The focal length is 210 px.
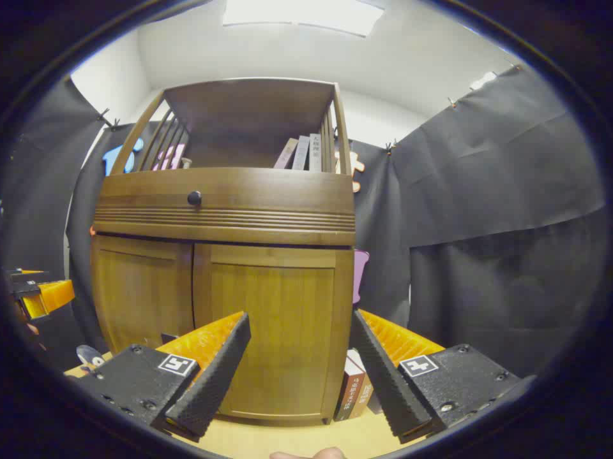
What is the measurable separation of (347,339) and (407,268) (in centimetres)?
89.5

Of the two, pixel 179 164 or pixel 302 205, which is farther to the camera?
pixel 179 164

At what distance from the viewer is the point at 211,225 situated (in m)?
0.313

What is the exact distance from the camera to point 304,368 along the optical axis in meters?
0.291

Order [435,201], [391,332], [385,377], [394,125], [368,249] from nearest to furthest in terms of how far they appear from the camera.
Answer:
[385,377], [391,332], [435,201], [368,249], [394,125]

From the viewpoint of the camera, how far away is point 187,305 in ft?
0.933

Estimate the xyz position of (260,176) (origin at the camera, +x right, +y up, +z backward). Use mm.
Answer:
(-84, 112, -359)

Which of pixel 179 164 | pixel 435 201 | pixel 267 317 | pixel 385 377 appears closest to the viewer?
pixel 385 377

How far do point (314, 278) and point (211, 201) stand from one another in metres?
0.235

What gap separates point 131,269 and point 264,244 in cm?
27.2

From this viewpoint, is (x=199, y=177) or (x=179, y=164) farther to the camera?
(x=179, y=164)

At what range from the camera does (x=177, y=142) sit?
634 mm

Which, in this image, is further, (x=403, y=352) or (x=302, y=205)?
(x=302, y=205)

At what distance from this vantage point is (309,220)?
1.136 feet

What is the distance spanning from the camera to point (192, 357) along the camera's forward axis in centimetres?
7.1

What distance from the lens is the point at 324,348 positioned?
305mm

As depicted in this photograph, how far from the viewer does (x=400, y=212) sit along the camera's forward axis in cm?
113.7

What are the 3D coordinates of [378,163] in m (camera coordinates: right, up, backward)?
(0.476, 0.496, -1.230)

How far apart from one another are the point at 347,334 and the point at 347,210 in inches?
10.12

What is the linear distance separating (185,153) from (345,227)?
2.597 feet

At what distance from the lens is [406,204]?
3.553 feet

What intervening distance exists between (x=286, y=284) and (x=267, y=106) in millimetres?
706

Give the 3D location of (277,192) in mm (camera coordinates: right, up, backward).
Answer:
(-51, 74, -353)
